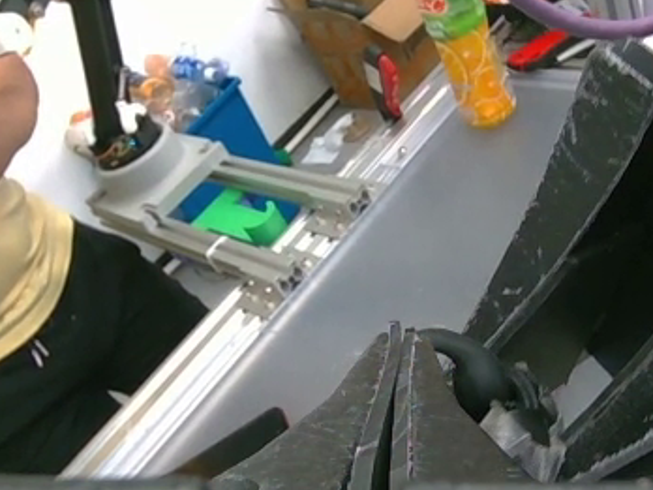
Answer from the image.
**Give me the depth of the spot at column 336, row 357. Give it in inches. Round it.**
27

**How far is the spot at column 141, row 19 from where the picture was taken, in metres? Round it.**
2.21

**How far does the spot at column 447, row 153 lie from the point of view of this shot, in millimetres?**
838

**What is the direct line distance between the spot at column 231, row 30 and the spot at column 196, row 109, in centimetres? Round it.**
49

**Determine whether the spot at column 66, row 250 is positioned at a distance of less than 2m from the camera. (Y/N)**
Y.

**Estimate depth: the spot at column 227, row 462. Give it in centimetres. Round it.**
65

